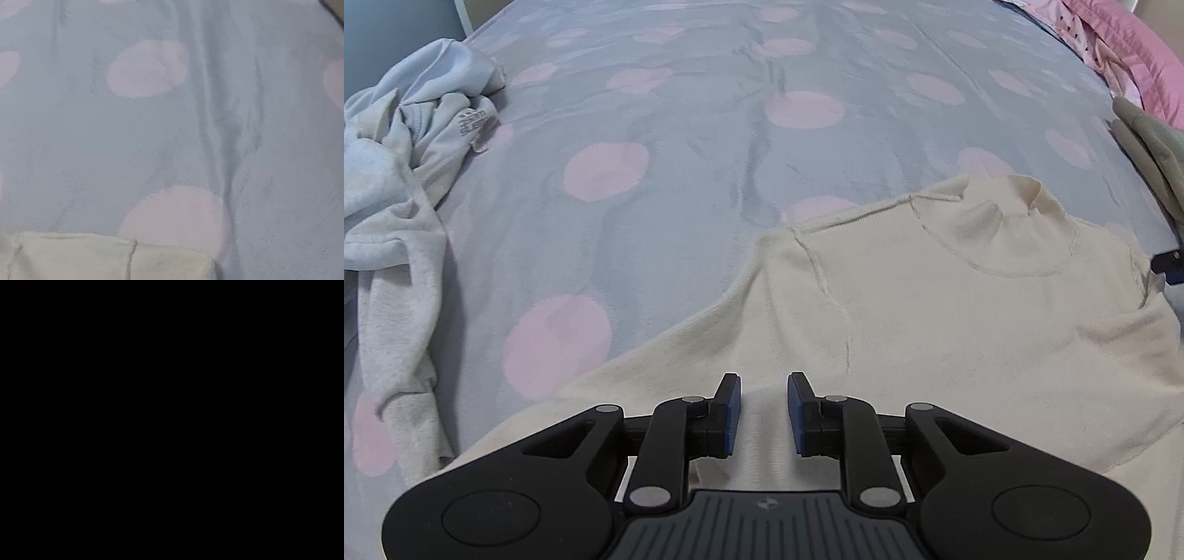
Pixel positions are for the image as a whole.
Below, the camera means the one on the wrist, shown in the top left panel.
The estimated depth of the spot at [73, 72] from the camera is 308 mm.
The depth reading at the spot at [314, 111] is 232 mm.
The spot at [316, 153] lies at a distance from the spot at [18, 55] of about 307 mm.
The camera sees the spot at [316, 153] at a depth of 214 mm.
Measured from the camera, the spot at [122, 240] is 196 mm away.
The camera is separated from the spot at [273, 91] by 248 mm.
